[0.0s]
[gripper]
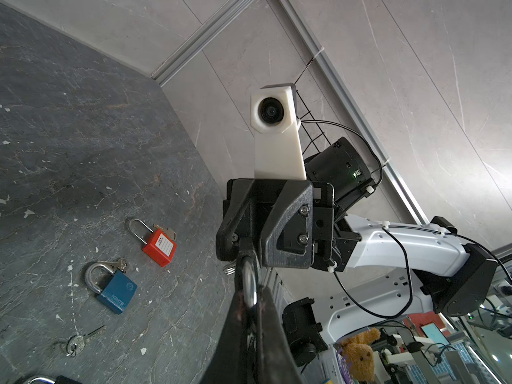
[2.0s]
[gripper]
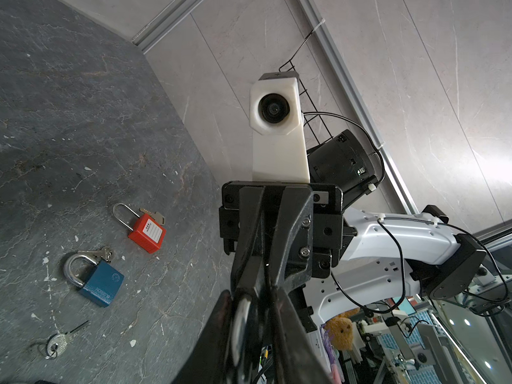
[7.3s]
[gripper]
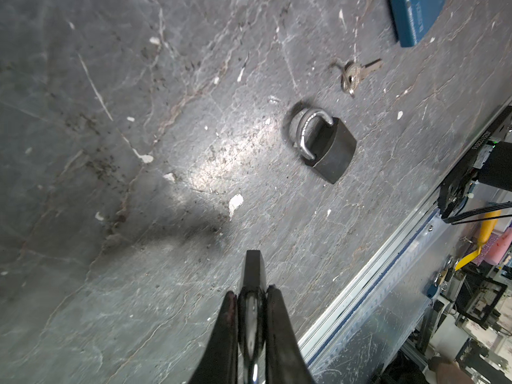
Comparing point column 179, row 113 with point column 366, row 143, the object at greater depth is point column 366, row 143.
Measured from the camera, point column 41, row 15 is 5.7 cm away.
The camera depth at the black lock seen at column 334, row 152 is 13.0 cm.
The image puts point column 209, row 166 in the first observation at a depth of 78.0 cm.
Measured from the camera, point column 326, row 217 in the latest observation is 17.7 cm away.
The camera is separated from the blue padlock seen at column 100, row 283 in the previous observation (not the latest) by 24.6 cm.
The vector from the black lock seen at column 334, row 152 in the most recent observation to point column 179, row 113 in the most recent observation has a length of 9.0 cm.
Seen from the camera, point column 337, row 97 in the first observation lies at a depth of 64.5 cm.
